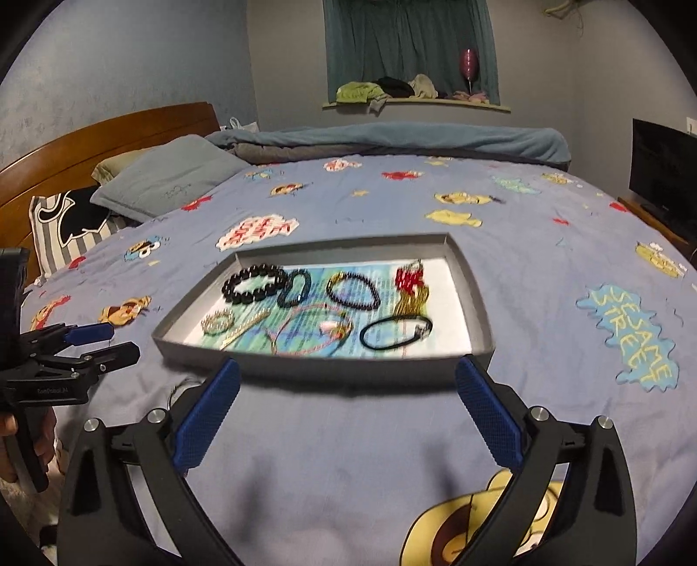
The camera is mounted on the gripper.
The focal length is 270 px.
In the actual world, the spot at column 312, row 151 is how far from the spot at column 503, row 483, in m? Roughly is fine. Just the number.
1.27
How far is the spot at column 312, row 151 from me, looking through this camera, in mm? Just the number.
1118
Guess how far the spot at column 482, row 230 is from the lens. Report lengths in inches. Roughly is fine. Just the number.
15
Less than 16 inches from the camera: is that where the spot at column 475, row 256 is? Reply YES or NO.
YES.
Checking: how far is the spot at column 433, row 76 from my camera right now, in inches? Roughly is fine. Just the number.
79
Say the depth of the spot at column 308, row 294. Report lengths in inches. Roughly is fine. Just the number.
12
